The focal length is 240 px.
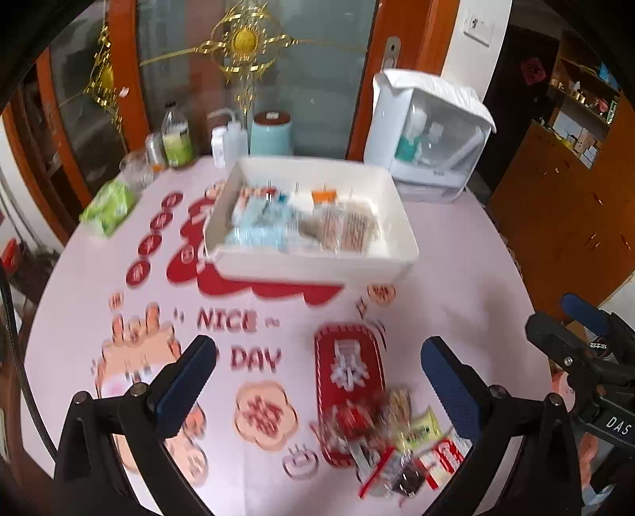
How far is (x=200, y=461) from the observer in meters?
0.213

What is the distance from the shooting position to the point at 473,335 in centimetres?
35.9

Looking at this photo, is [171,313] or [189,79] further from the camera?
[189,79]

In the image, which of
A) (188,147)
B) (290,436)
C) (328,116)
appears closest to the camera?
(290,436)

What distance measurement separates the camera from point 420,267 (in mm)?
435

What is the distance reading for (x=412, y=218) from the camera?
1.702ft

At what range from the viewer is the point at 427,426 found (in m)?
0.254

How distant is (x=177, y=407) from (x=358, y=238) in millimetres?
348

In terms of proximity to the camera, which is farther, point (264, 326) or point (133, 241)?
point (133, 241)

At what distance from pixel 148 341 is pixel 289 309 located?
232 millimetres

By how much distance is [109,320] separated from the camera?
0.987 ft

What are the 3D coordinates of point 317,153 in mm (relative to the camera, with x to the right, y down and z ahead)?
(5, -337, 663)

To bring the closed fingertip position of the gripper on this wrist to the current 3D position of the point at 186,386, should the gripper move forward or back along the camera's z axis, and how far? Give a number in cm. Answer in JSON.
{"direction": "back", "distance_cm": 5.6}

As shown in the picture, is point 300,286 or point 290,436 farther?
point 300,286

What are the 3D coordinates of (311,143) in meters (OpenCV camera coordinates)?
(-0.012, -0.357, 0.636)

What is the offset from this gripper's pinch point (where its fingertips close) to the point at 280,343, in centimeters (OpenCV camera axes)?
(-4.8, 7.0, 19.8)

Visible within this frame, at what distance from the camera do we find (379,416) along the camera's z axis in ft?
0.842

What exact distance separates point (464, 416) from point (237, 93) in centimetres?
70.4

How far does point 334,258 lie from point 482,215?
1.779ft

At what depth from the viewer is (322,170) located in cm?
47.4

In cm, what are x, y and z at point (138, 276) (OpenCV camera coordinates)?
(-32.1, 1.3, 36.0)

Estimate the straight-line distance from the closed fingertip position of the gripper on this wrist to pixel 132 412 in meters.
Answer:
0.099

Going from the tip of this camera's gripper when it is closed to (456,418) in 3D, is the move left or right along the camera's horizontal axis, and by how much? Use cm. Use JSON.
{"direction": "right", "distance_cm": 5.2}

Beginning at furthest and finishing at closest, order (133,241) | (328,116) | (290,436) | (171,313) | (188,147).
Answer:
(328,116), (188,147), (133,241), (171,313), (290,436)

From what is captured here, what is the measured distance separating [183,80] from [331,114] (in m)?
0.417

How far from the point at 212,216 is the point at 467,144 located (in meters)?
0.547

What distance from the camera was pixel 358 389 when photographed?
0.983 feet
